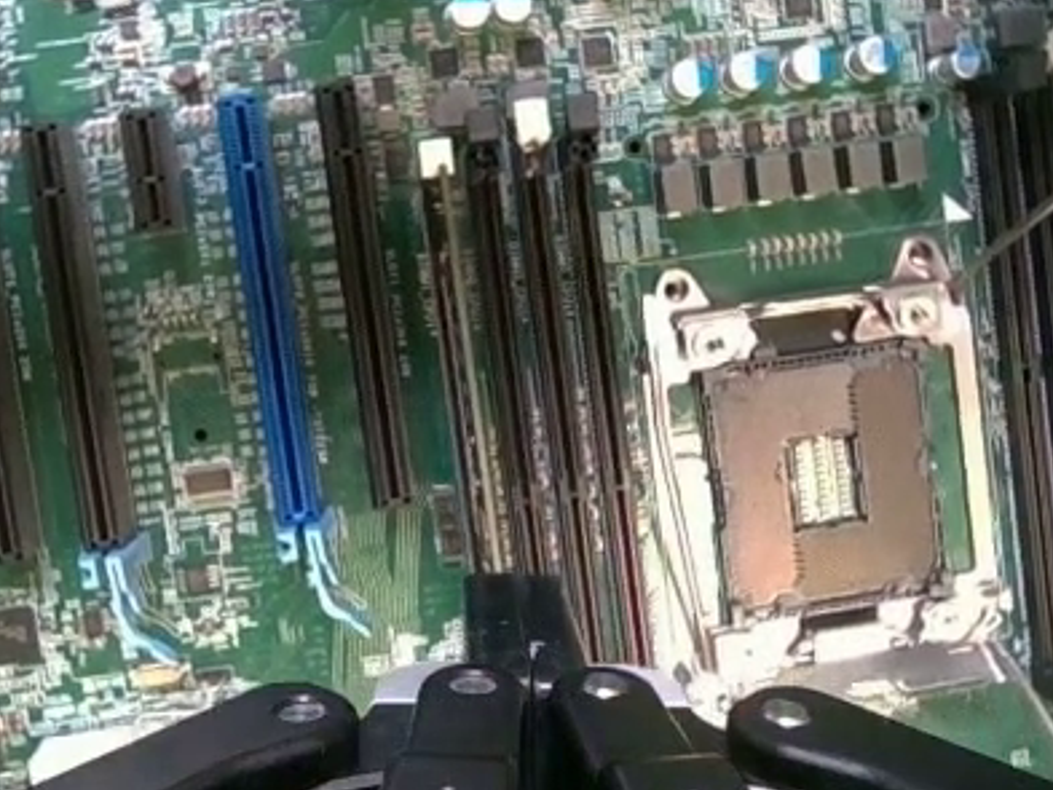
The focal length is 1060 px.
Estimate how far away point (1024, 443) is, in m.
0.235
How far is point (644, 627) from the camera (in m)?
0.233
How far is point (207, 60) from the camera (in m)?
0.227
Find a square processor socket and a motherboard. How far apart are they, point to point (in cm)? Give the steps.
Square processor socket: pixel (823, 486), depth: about 23.6 cm
Motherboard: pixel (215, 282), depth: about 22.9 cm
Offset in the image plane: about 14.2 cm
Depth offset = 23.6 - 22.9 = 0.7 cm
Distance = sqrt(offset in the image plane^2 + depth offset^2) = sqrt(14.2^2 + 0.7^2) = 14.2 cm
